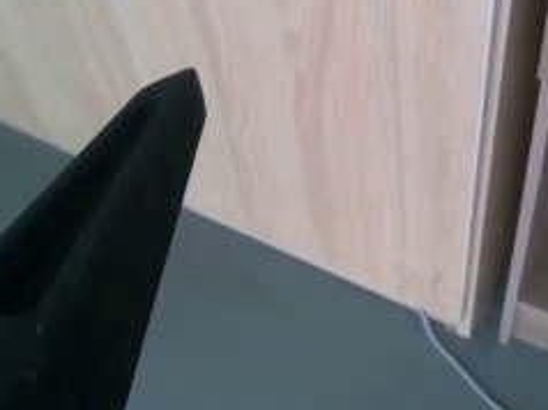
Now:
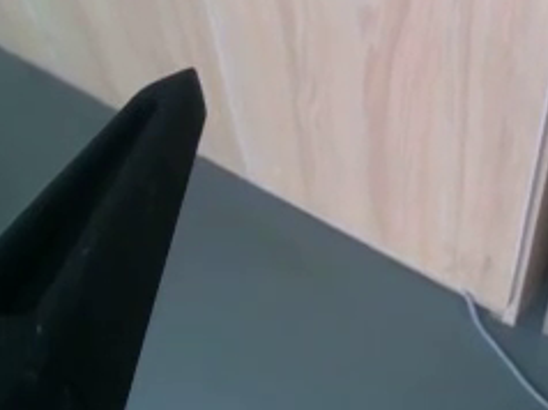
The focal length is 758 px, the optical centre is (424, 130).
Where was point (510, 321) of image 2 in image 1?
[465, 333]
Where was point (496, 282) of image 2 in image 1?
[447, 296]
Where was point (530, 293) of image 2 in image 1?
[483, 305]
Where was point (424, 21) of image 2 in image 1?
[350, 43]
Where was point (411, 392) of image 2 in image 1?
out of view
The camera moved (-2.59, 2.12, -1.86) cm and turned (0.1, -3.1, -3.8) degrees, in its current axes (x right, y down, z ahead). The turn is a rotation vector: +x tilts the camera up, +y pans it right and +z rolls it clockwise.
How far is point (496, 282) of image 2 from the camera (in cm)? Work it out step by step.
Match in image 1: (447, 296)
Lens distortion: small
Without the rotation = (447, 296) rotated by (-0.1, 3.1, 3.8) degrees = (477, 300)
Shift in x = 477 - 496 = -19 px
Pixels from centre = 477 - 424 = 53 px
Depth = (focal length · move right - pixels from centre · move ahead) / shift = (758 · (-2.59) - 53 · (-1.86)) / (-19) = (-1963.22 - (-98.58)) / (-19) = -1864.64 / (-19) = 98.1 cm
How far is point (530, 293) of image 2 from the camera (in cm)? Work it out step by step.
Match in image 1: (483, 305)
Lens distortion: small
Without the rotation = (483, 305) rotated by (-0.1, 3.1, 3.8) degrees = (513, 312)
Shift in y = 312 - 293 = 19 px
Pixels from centre = 312 - 130 = 182 px
Depth = (focal length · move down - pixels from centre · move ahead) / shift = (758 · 2.12 - 182 · (-1.86)) / 19 = (1606.96 - (-338.52)) / 19 = 1945.48 / 19 = 102.4 cm
